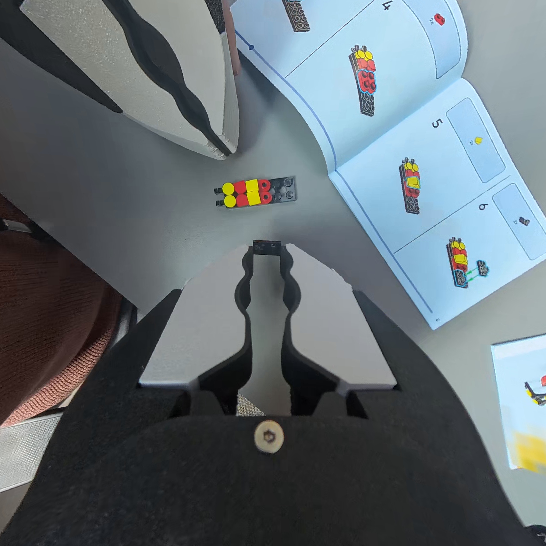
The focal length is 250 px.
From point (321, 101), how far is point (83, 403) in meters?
0.170

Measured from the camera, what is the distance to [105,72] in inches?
4.04

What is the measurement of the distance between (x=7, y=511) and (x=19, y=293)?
162.4 cm

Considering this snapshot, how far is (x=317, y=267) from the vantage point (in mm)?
107

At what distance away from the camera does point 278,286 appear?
180 mm

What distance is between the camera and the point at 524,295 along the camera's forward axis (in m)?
0.179

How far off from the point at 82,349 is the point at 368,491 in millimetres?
314

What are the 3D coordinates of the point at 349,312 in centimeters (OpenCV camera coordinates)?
(2.7, 1.3, 8.6)

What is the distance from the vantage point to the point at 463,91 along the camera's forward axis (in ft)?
0.517

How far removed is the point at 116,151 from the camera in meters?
0.166

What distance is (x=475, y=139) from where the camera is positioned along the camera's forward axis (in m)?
0.162

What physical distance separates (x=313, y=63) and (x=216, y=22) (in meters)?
0.067

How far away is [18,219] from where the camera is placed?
17.5 centimetres

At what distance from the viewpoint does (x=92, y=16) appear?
90 millimetres

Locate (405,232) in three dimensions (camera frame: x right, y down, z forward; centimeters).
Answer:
(9.3, -2.8, 17.3)

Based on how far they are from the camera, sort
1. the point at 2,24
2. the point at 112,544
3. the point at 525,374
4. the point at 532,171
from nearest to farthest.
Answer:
the point at 112,544
the point at 2,24
the point at 532,171
the point at 525,374

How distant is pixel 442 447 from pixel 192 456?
0.168 ft

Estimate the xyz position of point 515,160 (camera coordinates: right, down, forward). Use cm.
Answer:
(16.2, -7.5, 16.5)

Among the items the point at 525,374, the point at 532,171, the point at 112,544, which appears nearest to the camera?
the point at 112,544

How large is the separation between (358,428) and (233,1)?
0.762ft

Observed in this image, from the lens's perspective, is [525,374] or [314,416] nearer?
[314,416]

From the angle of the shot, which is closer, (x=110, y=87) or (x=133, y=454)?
(x=133, y=454)

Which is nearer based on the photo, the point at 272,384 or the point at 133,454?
the point at 133,454
